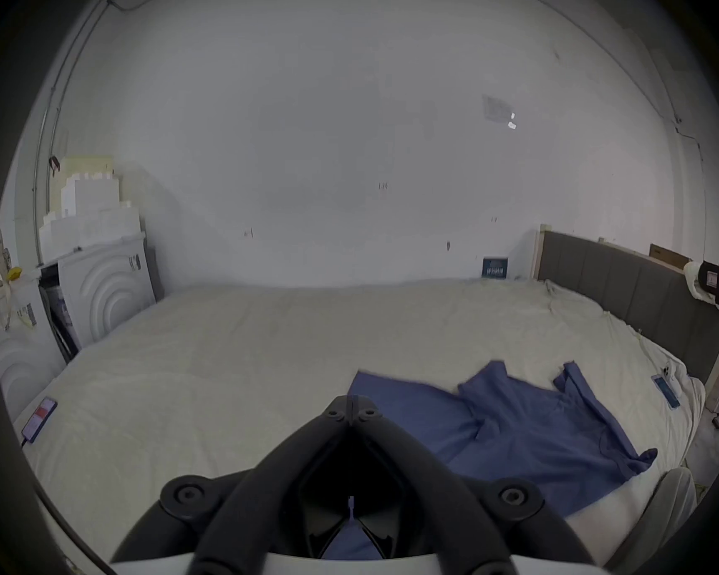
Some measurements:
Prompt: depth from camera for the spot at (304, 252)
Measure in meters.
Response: 1.099

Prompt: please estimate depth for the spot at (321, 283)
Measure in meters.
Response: 1.151

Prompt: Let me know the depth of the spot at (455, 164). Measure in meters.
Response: 1.016

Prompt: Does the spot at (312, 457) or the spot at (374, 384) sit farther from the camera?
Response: spot at (374, 384)

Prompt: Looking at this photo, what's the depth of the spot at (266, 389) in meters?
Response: 0.428

